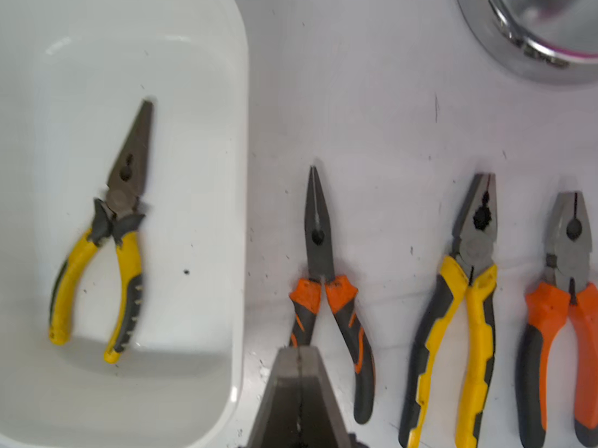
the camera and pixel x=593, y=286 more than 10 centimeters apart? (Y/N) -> Y.
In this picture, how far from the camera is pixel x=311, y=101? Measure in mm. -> Around 245 millimeters.
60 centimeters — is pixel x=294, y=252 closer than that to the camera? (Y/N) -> Y.
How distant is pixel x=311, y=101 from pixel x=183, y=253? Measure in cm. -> Around 12.8 centimeters.
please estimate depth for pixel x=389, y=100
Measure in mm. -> Around 243 millimeters.
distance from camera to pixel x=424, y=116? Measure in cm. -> Around 24.3 centimeters.
